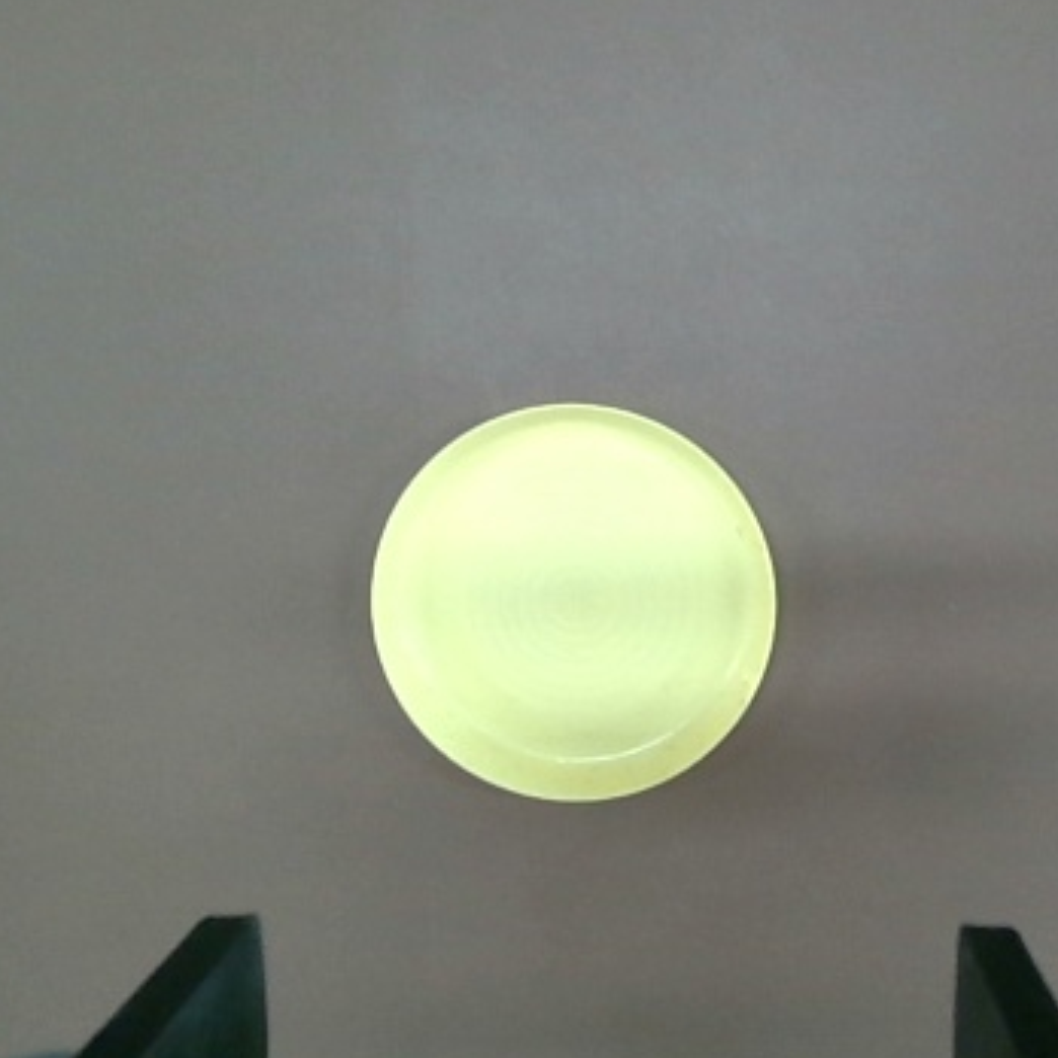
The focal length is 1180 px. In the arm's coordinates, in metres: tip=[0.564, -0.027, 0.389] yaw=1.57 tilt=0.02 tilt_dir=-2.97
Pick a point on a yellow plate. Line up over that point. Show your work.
Yellow plate: at (573, 570)
Going straight down, the gripper lands at: (669, 568)
Offset right in the image ≈ -0.045 m
Offset up in the image ≈ 0.000 m
Image right, in the arm's axes = (cos(yaw), sin(yaw)) = (cos(1.57), sin(1.57)) = (0.001, 1.000)
Image up, in the arm's axes = (-sin(yaw), cos(yaw)) = (-1.000, 0.001)
Move = offset right · image right + offset up · image up = -0.045 · (0.001, 1.000) + 0.000 · (-1.000, 0.001) = (0.000, -0.045) m
Goal = tip + move = (0.564, -0.027) + (0.000, -0.045) = (0.564, -0.072) m
Distance to move = √(0.000² + (-0.045)²) = 0.045 m
Lined up before moving (within 0.02 m)? 0.045 ≥ 0.02, so no
